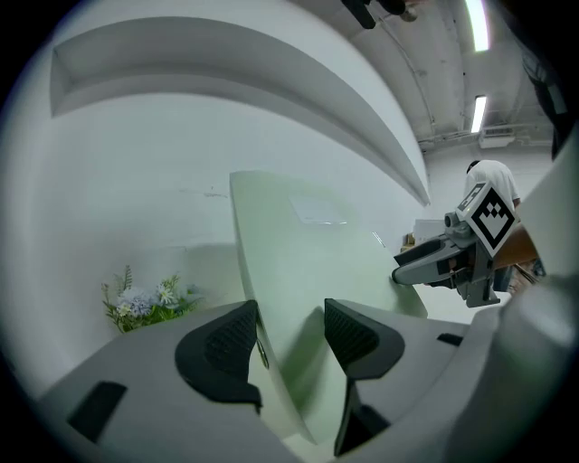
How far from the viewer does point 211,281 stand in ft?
0.887

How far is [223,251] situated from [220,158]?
0.725ft

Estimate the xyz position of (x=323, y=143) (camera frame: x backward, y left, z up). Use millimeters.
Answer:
(-479, -134, 352)

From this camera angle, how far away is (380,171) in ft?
2.631

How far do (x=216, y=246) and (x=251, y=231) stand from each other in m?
0.194

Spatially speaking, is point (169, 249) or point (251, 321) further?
point (169, 249)

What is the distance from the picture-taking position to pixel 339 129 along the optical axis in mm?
550

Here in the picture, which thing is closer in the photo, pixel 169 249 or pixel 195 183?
pixel 169 249

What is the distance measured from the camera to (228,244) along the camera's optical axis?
295 millimetres

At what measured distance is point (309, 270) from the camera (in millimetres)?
128

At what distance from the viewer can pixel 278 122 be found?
1.206ft

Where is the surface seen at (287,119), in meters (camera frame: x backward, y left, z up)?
(-0.386, 0.008, 0.379)

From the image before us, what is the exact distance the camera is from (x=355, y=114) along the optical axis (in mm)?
496

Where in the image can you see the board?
[317, 263]

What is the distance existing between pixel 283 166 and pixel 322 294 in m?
0.363

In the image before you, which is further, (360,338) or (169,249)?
(169,249)

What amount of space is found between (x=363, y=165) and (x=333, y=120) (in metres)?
0.286

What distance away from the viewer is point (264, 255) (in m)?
0.125
